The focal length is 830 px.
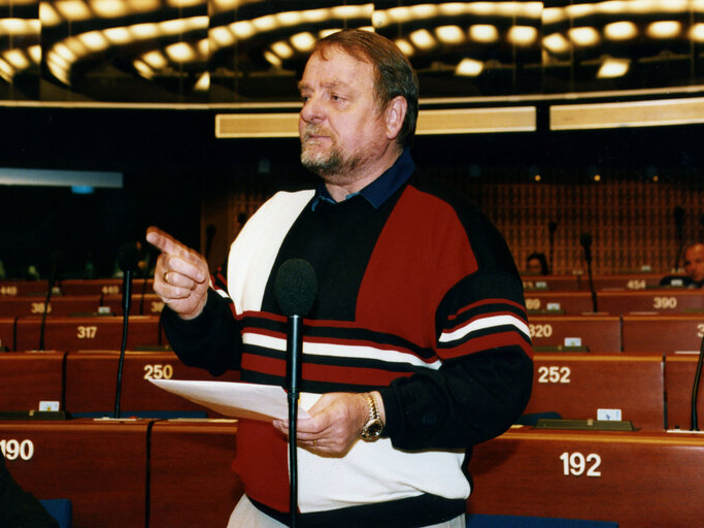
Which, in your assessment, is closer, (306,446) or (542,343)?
(306,446)

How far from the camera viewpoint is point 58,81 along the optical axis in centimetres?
1139

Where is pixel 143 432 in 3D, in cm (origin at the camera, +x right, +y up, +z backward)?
(-65, -52, -257)

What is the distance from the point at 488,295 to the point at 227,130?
1047cm

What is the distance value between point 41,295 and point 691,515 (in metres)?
6.87

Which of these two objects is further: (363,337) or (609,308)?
(609,308)

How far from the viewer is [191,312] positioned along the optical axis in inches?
63.8

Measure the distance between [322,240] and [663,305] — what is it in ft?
17.9

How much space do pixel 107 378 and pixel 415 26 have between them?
7.94 meters

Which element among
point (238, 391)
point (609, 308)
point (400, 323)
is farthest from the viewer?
point (609, 308)

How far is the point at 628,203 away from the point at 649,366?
10.7 metres

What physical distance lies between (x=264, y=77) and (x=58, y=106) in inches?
112

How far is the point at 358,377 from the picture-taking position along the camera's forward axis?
1.50m

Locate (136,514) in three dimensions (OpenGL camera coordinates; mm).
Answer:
(-656, -761, -2528)

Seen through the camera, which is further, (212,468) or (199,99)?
(199,99)

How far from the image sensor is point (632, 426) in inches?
102

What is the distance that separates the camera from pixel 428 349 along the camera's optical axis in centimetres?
154

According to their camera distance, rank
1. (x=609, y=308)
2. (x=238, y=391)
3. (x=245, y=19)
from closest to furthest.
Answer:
(x=238, y=391), (x=609, y=308), (x=245, y=19)

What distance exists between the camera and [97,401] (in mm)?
4225

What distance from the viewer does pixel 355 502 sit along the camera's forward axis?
1484mm

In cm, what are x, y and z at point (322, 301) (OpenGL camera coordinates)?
(-6, -7, -156)

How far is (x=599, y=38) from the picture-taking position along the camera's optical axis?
10719mm

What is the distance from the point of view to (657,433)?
2.41m
